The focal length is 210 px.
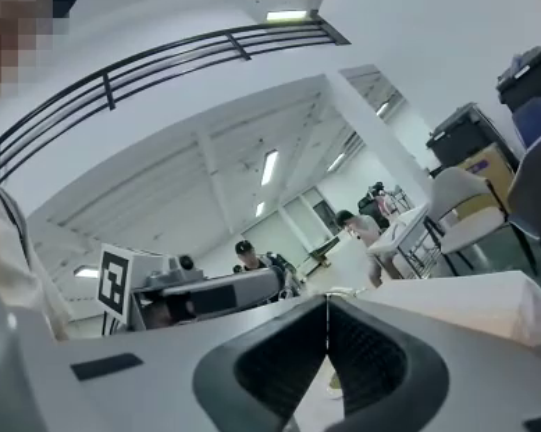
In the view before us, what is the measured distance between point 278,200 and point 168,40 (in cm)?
417.6

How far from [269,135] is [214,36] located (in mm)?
1572

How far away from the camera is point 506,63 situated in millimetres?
819

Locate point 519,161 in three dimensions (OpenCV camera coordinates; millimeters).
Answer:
(2231, -458, 1014)

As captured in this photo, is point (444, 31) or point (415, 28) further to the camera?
point (415, 28)

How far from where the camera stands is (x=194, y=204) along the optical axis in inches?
141.29

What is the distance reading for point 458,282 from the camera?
452 mm

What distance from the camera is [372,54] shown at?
2.10m

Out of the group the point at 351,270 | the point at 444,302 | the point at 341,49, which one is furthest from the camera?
the point at 351,270

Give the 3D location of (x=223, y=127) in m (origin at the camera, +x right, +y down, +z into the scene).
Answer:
(-0.598, -1.040, 2.435)

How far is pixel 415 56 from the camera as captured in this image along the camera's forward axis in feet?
5.31

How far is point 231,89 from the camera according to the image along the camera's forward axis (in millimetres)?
1804

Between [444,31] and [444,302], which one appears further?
[444,31]

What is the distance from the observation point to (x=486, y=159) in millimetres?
1010

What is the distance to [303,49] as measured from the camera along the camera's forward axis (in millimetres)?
2181

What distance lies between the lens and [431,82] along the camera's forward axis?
163.0cm

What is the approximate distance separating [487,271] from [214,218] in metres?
4.49

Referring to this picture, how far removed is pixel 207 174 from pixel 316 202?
3.42 m

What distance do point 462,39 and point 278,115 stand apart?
2.48 metres

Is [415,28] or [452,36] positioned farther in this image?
[415,28]

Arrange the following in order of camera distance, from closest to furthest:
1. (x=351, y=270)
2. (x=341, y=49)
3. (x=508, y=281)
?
(x=508, y=281)
(x=341, y=49)
(x=351, y=270)

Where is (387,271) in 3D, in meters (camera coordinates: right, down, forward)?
(1.228, 0.638, 2.011)

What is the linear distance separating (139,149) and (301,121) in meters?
2.48
